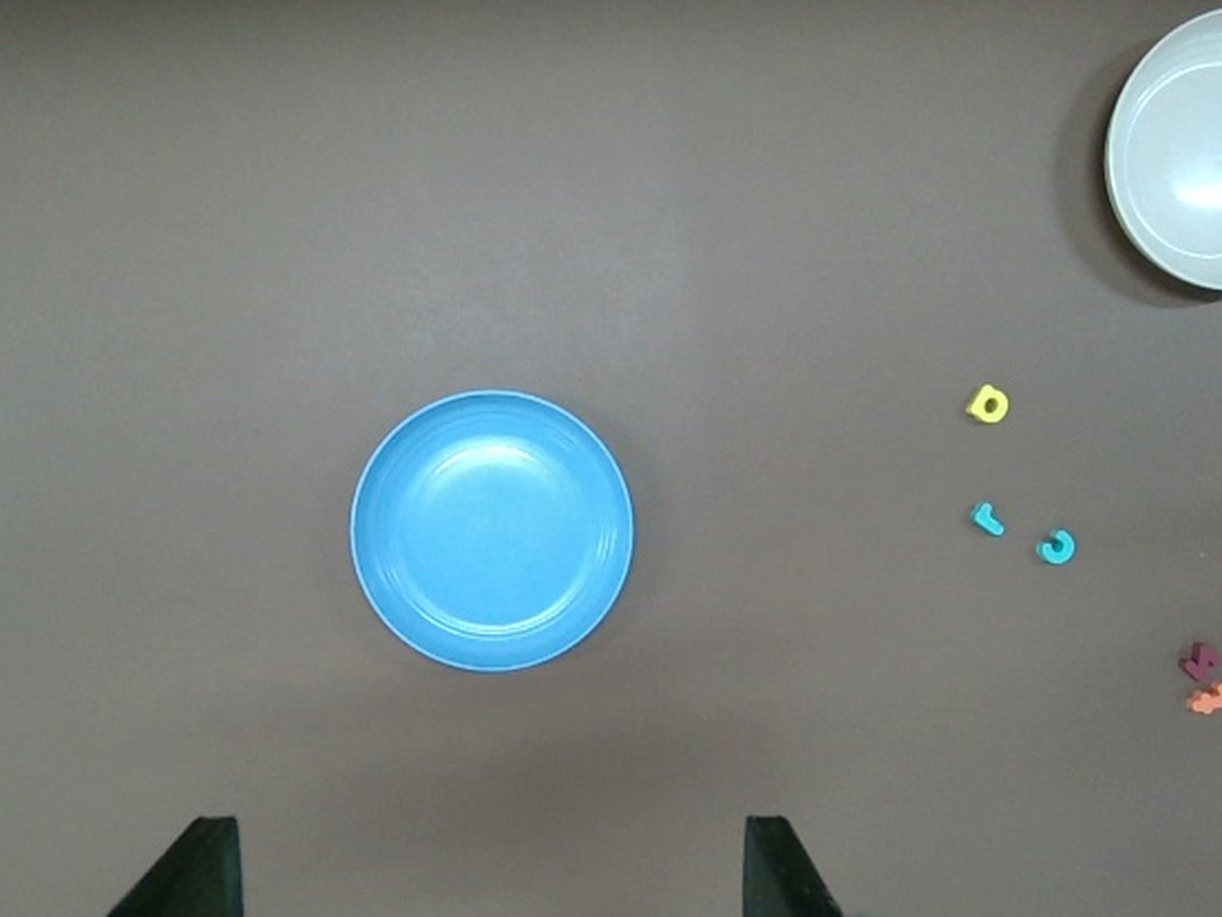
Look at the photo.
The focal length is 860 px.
Prompt: How wide does the blue plate seen at x=489, y=522 measure?
Response: 198mm

Prompt: Guess how far the blue plate seen at x=489, y=522 is from the lens.
Response: 617mm

